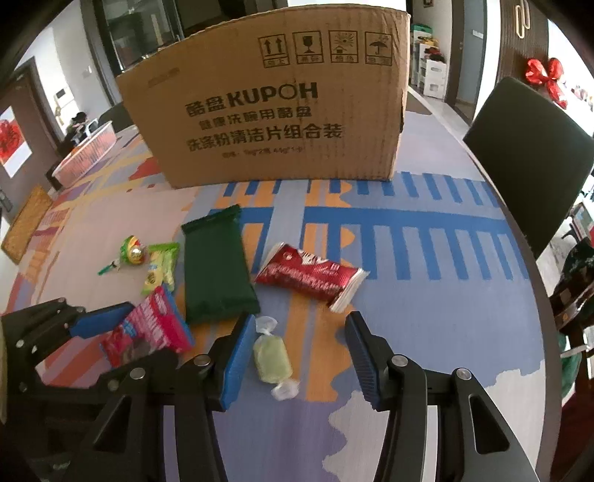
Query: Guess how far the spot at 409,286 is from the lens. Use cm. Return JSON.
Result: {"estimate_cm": 13.3}
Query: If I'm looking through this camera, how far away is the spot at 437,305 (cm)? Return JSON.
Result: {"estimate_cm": 12.3}
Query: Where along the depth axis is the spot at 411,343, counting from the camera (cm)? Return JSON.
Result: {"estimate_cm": 11.3}
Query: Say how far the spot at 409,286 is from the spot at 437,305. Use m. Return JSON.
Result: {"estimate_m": 0.023}
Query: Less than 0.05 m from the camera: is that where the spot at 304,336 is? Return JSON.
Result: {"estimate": false}
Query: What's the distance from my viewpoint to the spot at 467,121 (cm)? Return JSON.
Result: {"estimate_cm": 182.9}
